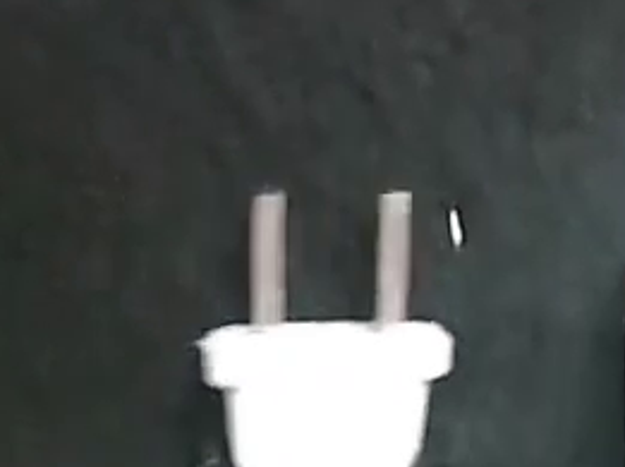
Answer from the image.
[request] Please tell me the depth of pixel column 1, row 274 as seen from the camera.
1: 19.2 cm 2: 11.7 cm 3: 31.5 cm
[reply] 2
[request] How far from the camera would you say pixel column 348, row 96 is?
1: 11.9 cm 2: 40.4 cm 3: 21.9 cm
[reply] 1
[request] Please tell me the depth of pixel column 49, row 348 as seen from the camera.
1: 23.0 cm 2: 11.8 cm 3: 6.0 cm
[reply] 2
